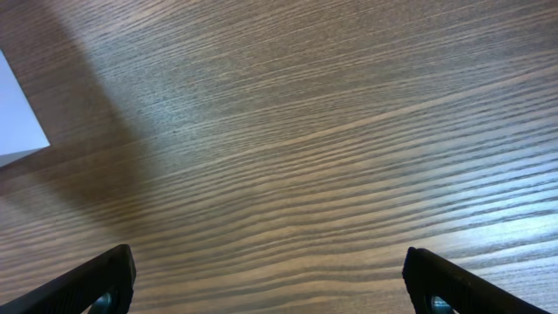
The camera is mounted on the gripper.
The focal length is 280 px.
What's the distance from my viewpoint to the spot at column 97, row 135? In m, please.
0.249

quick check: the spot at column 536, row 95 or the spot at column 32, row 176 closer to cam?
spot at column 536, row 95

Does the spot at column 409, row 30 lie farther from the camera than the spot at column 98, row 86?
No.

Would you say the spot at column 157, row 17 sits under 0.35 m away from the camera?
Yes.

